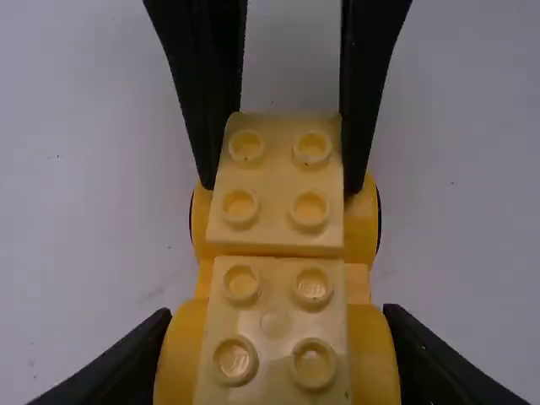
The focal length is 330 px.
1. How far is the block located at <274, 349> from the end of the gripper fingers in m? Answer in JSON.
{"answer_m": 0.024}
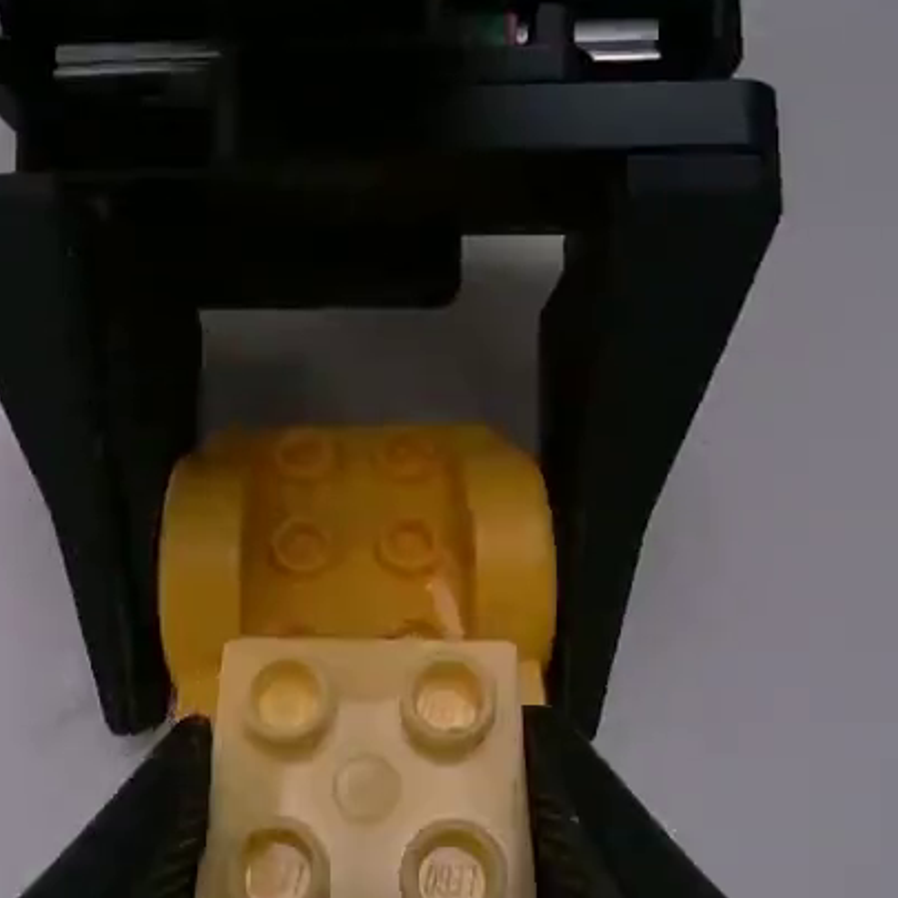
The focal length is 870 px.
2. How far is the yellow block located at <331, 533> from the end of the gripper fingers in m? Answer in JSON.
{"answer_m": 0.033}
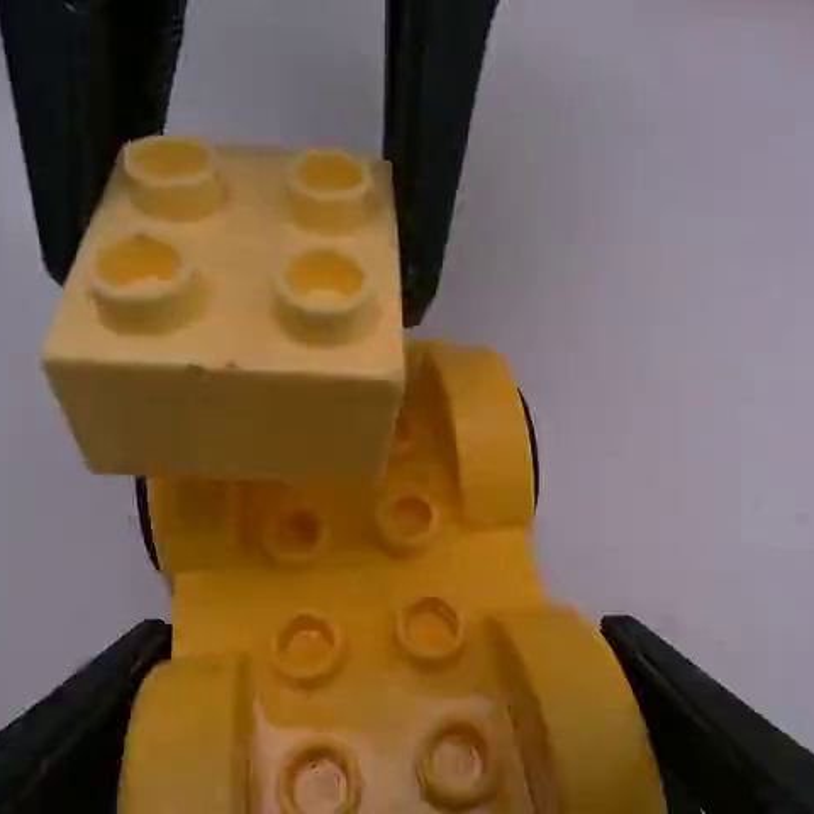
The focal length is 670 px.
3. How far is the block located at <224, 343> from the end of the gripper fingers in m? Answer in JSON.
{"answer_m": 0.056}
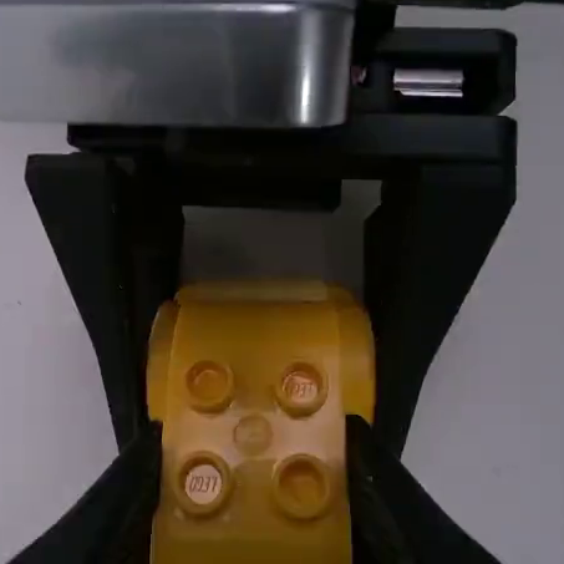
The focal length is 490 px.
4. How far is the yellow block located at <259, 367> from the end of the gripper fingers in m? Answer in JSON.
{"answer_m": 0.017}
